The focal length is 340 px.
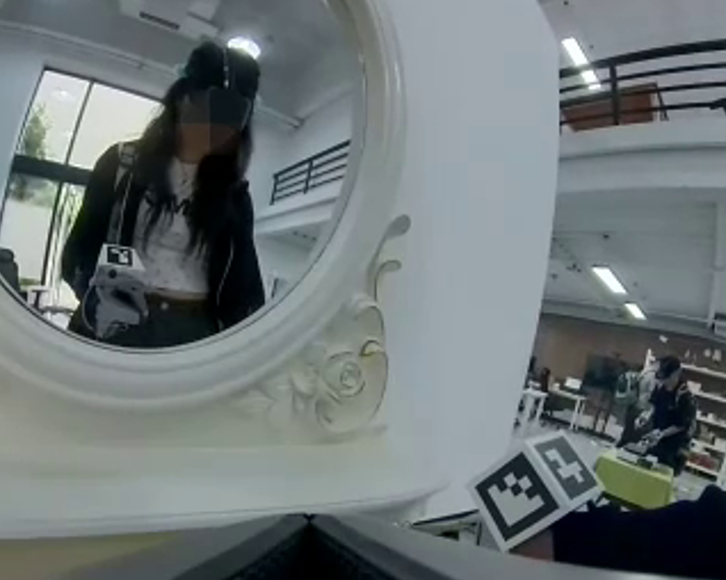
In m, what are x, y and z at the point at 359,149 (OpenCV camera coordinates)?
(-0.002, -0.184, 0.444)

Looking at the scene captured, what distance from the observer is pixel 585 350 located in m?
4.947

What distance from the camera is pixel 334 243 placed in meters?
0.417

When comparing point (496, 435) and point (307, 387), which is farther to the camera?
point (496, 435)

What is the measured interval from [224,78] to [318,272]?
24.8cm

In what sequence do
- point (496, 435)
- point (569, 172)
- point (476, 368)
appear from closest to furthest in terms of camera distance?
point (476, 368), point (496, 435), point (569, 172)

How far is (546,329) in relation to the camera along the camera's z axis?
5571 millimetres

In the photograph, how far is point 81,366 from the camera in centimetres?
23.5

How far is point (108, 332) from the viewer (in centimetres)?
27.4

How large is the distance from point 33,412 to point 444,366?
565 mm

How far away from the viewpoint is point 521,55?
753mm

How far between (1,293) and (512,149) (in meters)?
0.851

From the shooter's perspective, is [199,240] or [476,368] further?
[476,368]

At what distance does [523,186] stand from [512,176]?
6.5 cm

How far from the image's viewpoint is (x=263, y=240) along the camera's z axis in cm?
38.1

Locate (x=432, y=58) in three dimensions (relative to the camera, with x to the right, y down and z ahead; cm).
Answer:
(11.6, -36.7, 50.6)

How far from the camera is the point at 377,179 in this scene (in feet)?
1.426

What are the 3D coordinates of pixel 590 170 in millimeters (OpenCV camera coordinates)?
(1808, -984, 2526)

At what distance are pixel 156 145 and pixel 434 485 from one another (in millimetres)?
487

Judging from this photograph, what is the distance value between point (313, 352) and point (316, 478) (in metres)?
0.144

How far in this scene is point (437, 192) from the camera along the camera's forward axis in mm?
525

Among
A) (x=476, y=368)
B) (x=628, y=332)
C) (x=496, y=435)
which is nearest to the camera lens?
(x=476, y=368)

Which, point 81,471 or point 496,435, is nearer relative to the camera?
point 81,471
